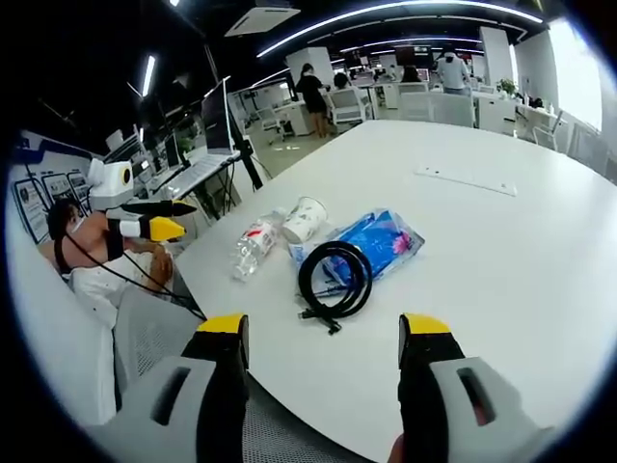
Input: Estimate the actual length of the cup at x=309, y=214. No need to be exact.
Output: 96mm
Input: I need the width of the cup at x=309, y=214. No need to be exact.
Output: 59mm
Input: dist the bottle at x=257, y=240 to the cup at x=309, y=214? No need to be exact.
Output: 110mm
